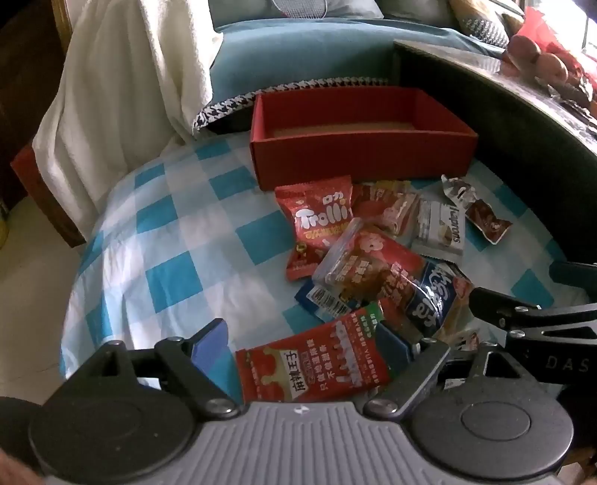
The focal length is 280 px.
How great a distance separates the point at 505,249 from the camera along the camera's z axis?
263 mm

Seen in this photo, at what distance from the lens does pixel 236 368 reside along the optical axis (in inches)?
7.82

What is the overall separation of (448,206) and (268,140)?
0.690ft

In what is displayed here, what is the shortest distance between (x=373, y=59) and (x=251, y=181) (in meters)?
0.341

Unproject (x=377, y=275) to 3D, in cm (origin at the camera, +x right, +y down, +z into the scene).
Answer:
(5.5, 1.3, 19.7)

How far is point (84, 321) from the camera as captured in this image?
0.746 feet

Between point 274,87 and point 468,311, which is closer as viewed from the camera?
point 468,311

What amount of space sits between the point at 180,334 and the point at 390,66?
560 mm

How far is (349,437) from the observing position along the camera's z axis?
0.158ft

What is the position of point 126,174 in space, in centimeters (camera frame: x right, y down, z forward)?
(-31.4, -14.8, 41.3)

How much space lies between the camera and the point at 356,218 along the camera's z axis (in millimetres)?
251

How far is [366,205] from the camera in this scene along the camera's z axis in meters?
0.280

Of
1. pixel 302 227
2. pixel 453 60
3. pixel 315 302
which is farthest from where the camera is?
pixel 453 60

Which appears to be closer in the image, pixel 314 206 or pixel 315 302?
pixel 315 302

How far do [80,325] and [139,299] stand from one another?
0.087m

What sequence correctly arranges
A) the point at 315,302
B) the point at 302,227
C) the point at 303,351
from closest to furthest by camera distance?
1. the point at 303,351
2. the point at 315,302
3. the point at 302,227

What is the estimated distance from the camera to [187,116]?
34.3 centimetres

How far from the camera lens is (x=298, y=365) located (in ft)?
0.590

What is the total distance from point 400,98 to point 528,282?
35.5 cm

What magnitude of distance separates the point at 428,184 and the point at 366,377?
0.264 meters

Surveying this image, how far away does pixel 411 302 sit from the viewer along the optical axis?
18.5cm

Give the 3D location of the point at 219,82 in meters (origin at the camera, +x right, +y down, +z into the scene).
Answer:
(-0.125, -0.266, 0.352)

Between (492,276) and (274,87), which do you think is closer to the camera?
(492,276)
